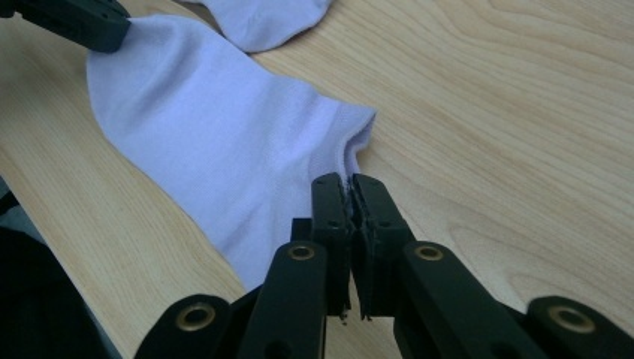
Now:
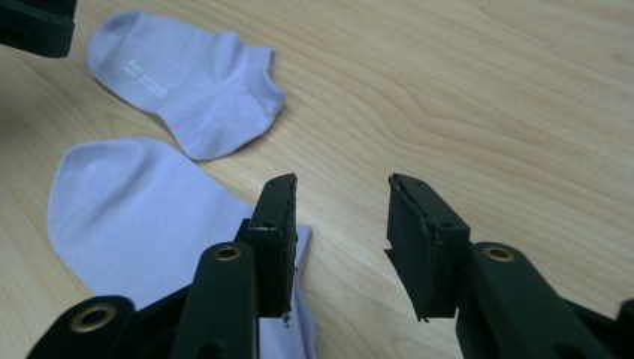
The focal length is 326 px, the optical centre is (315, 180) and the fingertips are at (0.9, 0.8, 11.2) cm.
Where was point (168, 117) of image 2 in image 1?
[212, 6]
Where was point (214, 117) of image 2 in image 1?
[262, 6]
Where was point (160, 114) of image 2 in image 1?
[204, 3]
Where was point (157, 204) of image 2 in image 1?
[205, 92]
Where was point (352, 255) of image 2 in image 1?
[408, 147]
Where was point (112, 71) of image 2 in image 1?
out of view
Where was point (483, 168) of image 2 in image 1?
[557, 65]
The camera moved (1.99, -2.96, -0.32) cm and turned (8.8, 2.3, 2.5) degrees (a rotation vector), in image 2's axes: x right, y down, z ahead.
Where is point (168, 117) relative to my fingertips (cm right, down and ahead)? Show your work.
Match in image 1: (212, 6)
Lens distortion: small
Corrected for the turn = (212, 6) rotated by (-8.8, -2.3, -2.5) degrees = (199, 69)
Disparity in y = 69 - 117 = -48 px
Pixels from centre = 69 - 180 = -111 px
Depth = (focal length · move down - pixels from centre · move ahead) / disparity = (326 · (-2.96) - (-111) · (-0.32)) / (-48) = (-964.96 - 35.52) / (-48) = -1000.48 / (-48) = 20.8 cm
Right of the camera = (x - centre x) · depth / focal length = (168 - 315) · 20.8 / 326 = -9.4 cm
Down from the camera = (y - centre y) · depth / focal length = (117 - 180) · 20.8 / 326 = -4.0 cm
Offset = (right, down, depth) - fingertips = (-9.4, -4.0, 20.8) - (0.9, 0.8, 11.2) = (-10.3, -4.8, 9.6) cm
If I closed now, would that point be between the fingertips? no
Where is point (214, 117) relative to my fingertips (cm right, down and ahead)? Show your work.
Match in image 1: (262, 6)
Lens distortion: small
Corrected for the turn = (262, 6) rotated by (-8.8, -2.3, -2.5) degrees = (246, 67)
Disparity in y = 67 - 117 = -50 px
Pixels from centre = 67 - 180 = -113 px
Depth = (focal length · move down - pixels from centre · move ahead) / disparity = (326 · (-2.96) - (-113) · (-0.32)) / (-50) = (-964.96 - 36.16) / (-50) = -1001.12 / (-50) = 20.0 cm
Right of the camera = (x - centre x) · depth / focal length = (214 - 315) · 20.0 / 326 = -6.2 cm
Down from the camera = (y - centre y) · depth / focal length = (117 - 180) · 20.0 / 326 = -3.9 cm
Offset = (right, down, depth) - fingertips = (-6.2, -3.9, 20.0) - (0.9, 0.8, 11.2) = (-7.1, -4.7, 8.8) cm
If I closed now, would that point be between the fingertips? no
